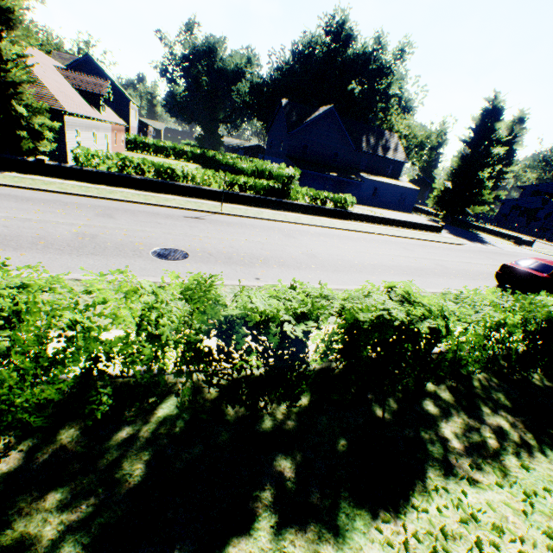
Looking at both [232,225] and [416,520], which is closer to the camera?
[416,520]

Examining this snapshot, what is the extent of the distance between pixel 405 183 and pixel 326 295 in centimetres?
4514

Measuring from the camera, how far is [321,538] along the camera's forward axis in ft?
9.29

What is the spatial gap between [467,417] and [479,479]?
123cm

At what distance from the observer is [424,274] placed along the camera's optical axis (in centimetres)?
1260

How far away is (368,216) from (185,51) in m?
71.3

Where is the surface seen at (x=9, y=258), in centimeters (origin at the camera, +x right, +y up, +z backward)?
(-295, 20, -305)

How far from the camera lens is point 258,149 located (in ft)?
230

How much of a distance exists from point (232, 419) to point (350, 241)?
43.9ft

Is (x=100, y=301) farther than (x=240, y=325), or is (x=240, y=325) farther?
(x=100, y=301)

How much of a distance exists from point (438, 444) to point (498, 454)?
0.99 m

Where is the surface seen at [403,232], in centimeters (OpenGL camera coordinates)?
(1019, 358, -2225)

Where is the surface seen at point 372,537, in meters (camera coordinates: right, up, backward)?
(1.02, -2.76, -2.93)

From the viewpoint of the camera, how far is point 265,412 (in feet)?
13.4

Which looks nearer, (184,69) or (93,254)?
(93,254)

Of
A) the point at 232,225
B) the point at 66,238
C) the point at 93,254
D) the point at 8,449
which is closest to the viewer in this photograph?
the point at 8,449

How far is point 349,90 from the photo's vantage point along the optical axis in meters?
44.0

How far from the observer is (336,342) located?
4.04 meters

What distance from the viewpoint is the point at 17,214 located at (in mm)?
9266

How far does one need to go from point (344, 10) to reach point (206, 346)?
65.0 meters

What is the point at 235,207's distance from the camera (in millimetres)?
17438

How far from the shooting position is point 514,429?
189 inches

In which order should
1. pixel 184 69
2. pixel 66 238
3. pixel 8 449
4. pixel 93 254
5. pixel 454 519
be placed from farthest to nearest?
pixel 184 69 → pixel 66 238 → pixel 93 254 → pixel 454 519 → pixel 8 449
